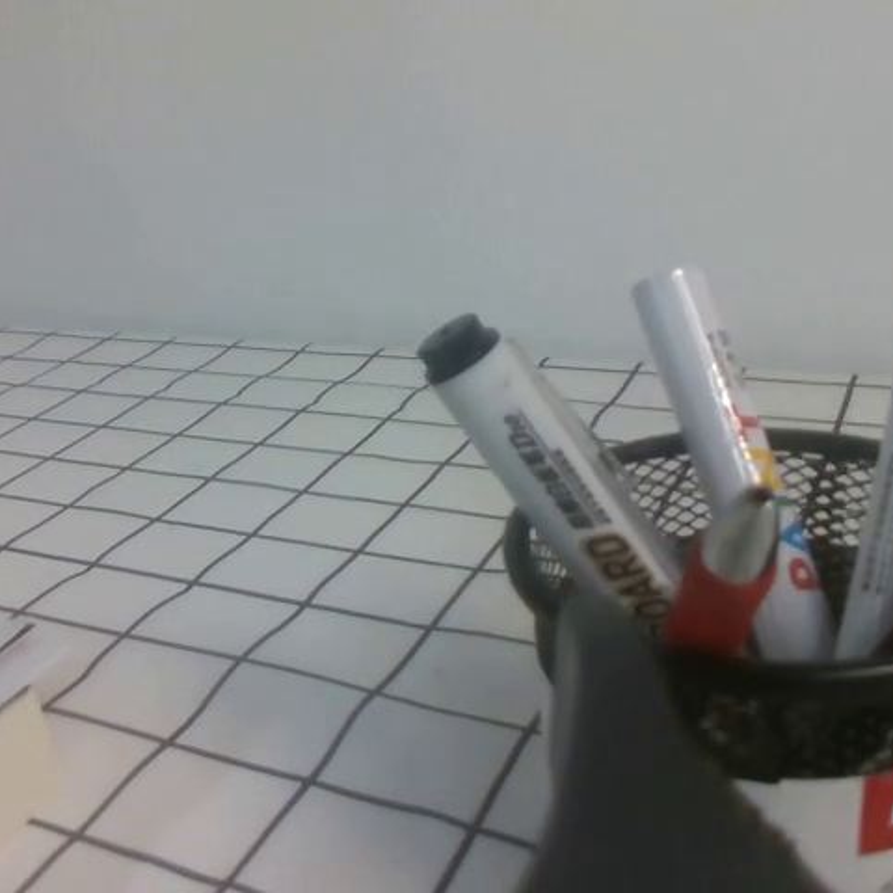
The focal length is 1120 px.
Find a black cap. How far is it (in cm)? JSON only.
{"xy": [453, 348], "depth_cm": 20.1}
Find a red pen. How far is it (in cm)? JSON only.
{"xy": [730, 572], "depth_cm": 16.2}
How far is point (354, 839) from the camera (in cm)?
29.2
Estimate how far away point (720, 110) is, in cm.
51.6
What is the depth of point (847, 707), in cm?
17.3
